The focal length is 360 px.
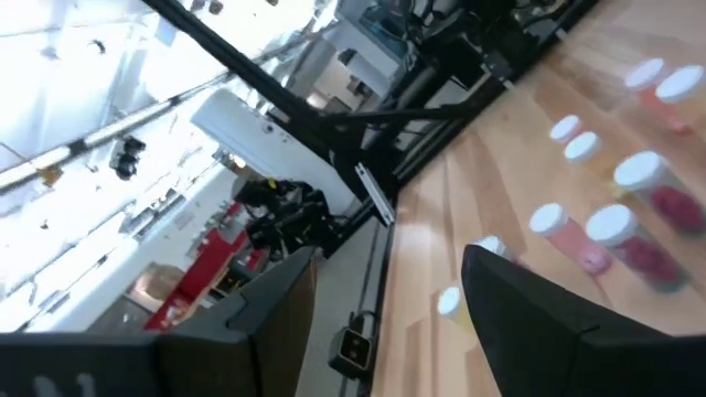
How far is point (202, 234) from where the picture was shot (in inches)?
195.55

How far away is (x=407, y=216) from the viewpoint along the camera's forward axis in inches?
27.08

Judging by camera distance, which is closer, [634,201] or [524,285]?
[524,285]

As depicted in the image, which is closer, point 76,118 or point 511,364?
point 511,364

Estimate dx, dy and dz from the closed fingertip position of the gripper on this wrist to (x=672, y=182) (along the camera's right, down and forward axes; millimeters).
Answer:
(188, -30, 111)

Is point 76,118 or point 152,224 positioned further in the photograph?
point 152,224

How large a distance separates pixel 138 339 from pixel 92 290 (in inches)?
218.68

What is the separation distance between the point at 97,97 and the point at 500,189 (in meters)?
5.041

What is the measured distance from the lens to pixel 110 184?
4.556 meters

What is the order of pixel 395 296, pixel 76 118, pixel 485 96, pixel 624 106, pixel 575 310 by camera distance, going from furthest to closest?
pixel 76 118, pixel 485 96, pixel 395 296, pixel 624 106, pixel 575 310

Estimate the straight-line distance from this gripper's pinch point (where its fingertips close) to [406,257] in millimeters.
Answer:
477

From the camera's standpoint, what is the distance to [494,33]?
2.069 feet

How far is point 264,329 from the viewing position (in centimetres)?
6.4

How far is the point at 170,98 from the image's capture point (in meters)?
4.721

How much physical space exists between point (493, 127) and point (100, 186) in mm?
5226

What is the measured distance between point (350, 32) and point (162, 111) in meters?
2.644

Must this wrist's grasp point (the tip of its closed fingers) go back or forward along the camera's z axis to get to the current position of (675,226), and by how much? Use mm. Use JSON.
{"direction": "forward", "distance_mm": 127}

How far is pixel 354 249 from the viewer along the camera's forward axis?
83.6cm

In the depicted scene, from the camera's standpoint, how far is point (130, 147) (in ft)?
14.931

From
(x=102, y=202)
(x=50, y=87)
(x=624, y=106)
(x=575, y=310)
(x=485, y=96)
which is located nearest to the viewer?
(x=575, y=310)

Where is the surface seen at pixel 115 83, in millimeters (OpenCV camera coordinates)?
(-2904, -1434, 4278)

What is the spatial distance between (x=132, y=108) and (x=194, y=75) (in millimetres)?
905

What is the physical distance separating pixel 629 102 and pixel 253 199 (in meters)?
0.721

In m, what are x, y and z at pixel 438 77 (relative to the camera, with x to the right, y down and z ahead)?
(0.264, -0.390, 1.120)

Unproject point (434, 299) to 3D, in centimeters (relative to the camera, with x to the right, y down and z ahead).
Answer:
(9.7, 11.9, 43.4)

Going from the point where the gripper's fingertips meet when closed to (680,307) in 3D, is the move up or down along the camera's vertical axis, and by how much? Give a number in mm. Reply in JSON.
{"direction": "down", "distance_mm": 45}

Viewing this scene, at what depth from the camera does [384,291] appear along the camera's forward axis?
56.3 cm
